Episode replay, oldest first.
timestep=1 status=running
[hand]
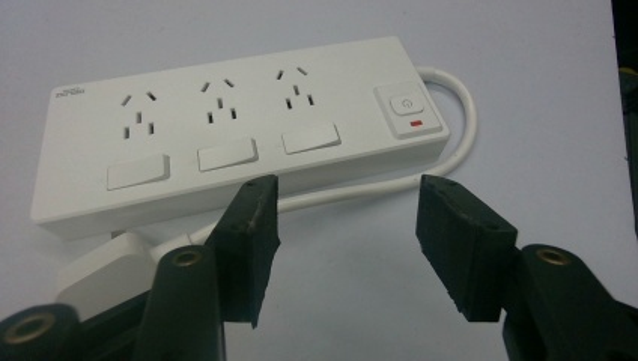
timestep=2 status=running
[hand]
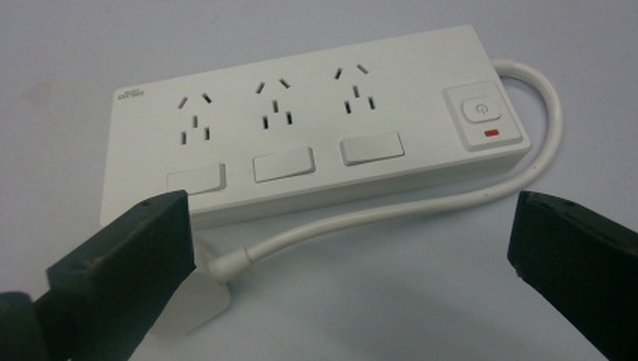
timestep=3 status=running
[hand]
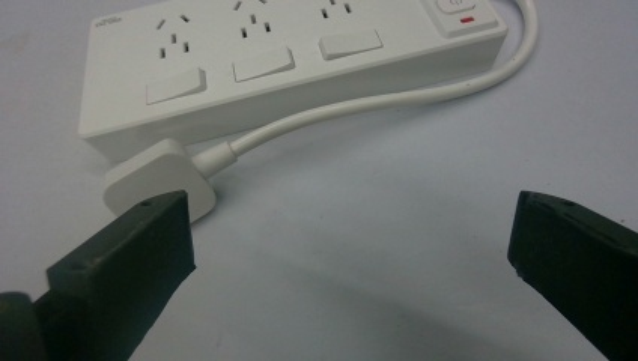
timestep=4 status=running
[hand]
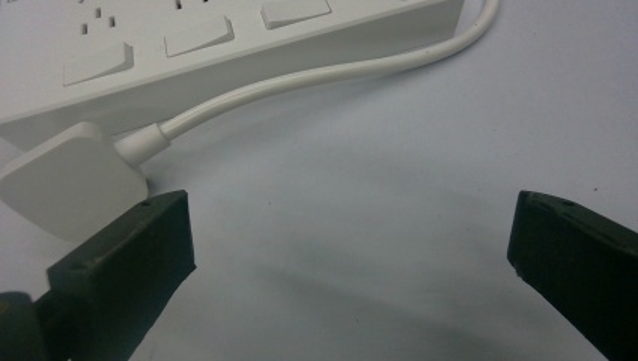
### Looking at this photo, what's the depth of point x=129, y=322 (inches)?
2.6

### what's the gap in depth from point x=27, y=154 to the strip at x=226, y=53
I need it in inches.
1.0

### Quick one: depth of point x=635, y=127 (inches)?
5.3

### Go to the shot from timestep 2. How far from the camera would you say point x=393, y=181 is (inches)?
6.3

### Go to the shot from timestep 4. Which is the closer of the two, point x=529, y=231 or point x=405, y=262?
point x=529, y=231

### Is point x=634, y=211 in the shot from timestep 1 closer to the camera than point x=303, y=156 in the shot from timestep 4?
nope

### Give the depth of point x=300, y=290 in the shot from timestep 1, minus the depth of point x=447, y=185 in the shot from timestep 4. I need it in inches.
1.2

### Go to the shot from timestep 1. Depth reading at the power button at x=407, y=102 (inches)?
7.3

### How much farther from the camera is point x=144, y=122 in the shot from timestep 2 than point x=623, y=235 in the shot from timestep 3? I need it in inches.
4.4

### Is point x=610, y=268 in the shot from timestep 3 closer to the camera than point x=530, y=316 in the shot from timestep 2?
yep

